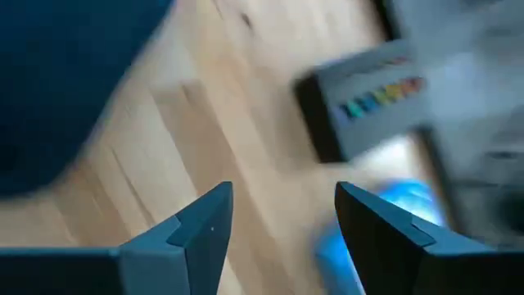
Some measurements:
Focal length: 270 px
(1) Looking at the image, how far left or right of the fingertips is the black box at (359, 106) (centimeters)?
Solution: right by 8.9
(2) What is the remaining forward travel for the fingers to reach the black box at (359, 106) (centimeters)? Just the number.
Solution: 17.2
